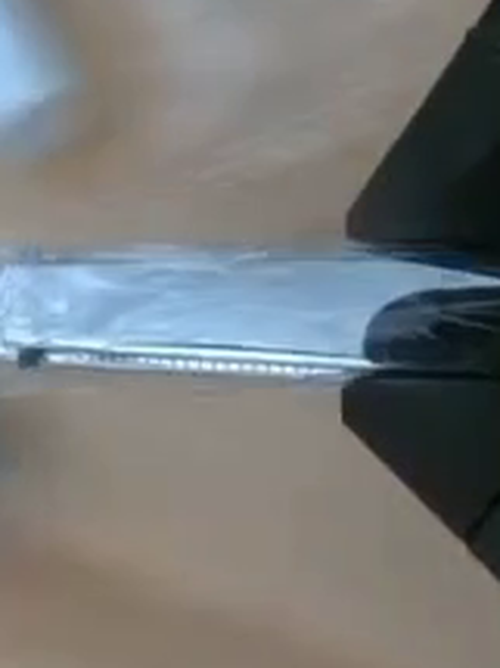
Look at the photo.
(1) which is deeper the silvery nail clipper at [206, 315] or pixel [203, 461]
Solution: pixel [203, 461]
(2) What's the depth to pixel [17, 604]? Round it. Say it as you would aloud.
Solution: fifteen centimetres
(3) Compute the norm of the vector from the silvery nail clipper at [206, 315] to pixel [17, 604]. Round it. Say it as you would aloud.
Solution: eight centimetres
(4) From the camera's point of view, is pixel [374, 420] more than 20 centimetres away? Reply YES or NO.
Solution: NO
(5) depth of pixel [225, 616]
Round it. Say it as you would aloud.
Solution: fourteen centimetres
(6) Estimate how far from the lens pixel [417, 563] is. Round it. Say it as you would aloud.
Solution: fourteen centimetres
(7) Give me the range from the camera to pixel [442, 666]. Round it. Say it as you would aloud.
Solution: thirteen centimetres
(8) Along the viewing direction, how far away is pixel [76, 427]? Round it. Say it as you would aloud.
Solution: fifteen centimetres
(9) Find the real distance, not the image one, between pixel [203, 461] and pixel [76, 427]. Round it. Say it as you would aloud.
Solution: two centimetres
